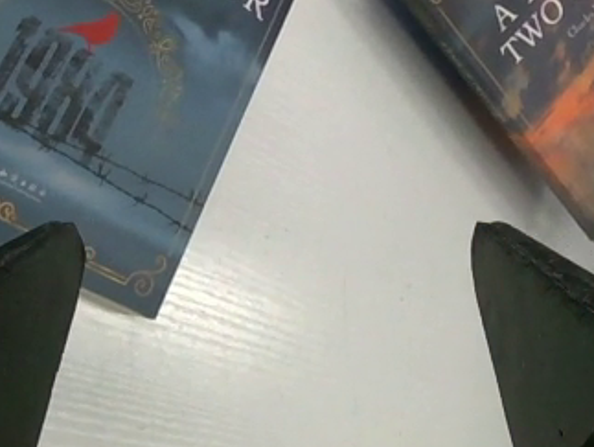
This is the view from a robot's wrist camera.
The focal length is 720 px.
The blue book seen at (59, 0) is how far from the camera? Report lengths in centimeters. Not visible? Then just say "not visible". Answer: 25.3cm
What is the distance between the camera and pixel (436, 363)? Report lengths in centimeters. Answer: 40.1cm
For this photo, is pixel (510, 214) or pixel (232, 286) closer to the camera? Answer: pixel (232, 286)
